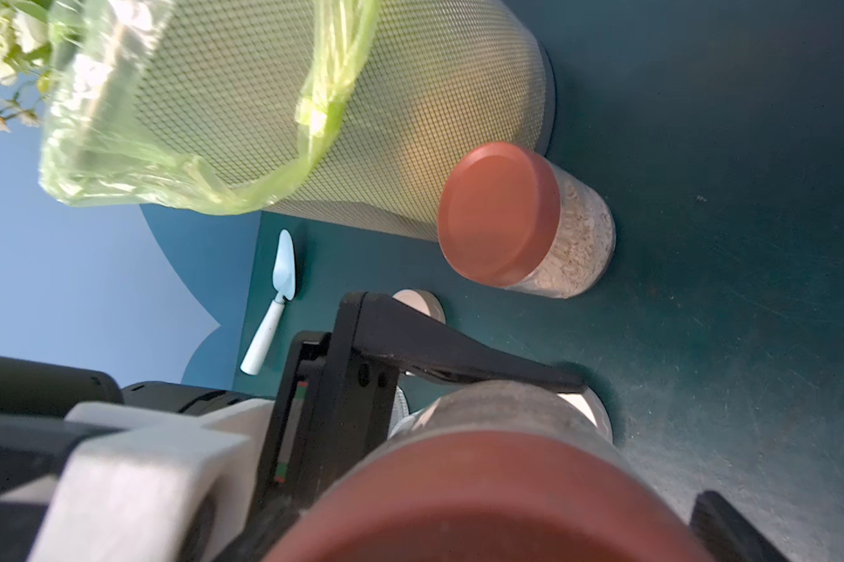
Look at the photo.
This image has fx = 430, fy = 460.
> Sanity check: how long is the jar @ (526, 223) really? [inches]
The length of the jar @ (526, 223) is about 4.8 inches.
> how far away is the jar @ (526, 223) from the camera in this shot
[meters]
Along the camera's viewing axis, the jar @ (526, 223) is 0.241 meters out.
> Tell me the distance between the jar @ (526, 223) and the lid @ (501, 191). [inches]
A straight line from the jar @ (526, 223) to the lid @ (501, 191) would be 1.1 inches long.
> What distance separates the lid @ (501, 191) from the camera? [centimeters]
In camera coordinates, the lid @ (501, 191) has a depth of 25.5 centimeters.
